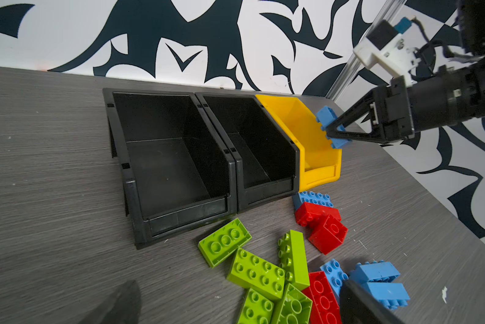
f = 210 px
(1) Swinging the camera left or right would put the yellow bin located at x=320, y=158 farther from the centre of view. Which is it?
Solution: left
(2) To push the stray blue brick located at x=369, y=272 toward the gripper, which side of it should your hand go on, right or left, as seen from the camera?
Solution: right
